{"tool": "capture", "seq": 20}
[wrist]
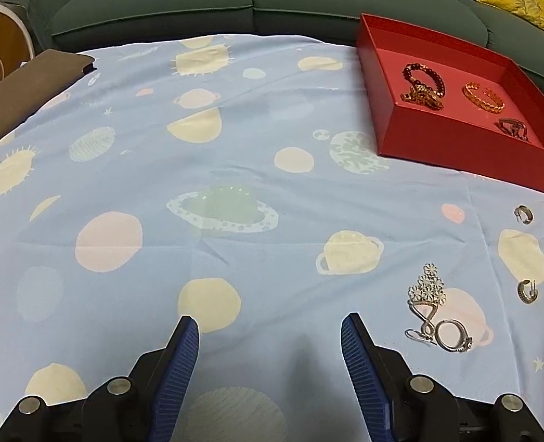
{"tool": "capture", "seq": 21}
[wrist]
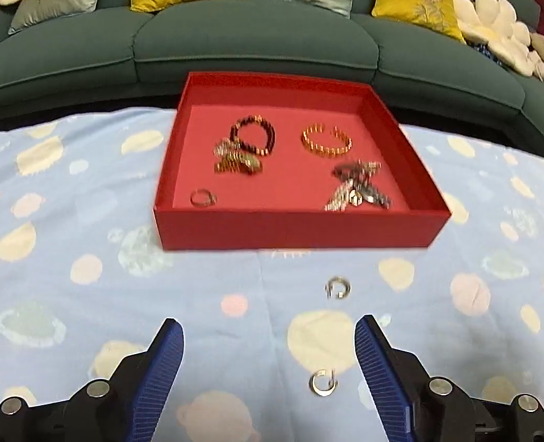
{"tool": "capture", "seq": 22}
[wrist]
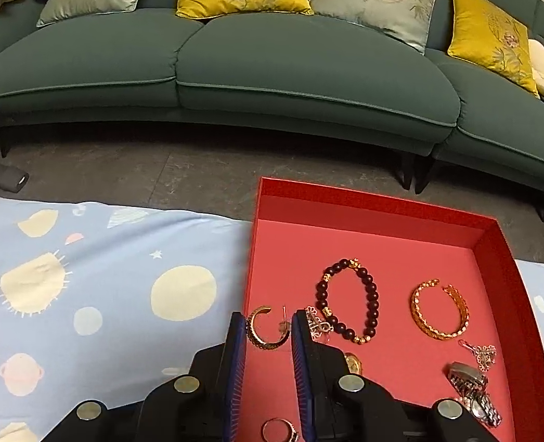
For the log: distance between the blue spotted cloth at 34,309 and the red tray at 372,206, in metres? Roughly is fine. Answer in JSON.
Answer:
{"value_m": 0.30}
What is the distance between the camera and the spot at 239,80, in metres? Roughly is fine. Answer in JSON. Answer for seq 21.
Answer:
{"value_m": 0.38}
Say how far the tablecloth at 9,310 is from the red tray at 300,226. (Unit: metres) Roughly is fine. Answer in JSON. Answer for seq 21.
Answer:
{"value_m": 0.25}
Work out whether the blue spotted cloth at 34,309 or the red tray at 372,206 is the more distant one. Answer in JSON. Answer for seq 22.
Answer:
{"value": "red tray"}
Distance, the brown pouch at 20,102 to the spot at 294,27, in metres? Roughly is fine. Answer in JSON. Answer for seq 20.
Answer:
{"value_m": 0.73}
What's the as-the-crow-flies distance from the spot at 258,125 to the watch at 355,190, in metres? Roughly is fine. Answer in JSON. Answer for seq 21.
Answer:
{"value_m": 0.15}
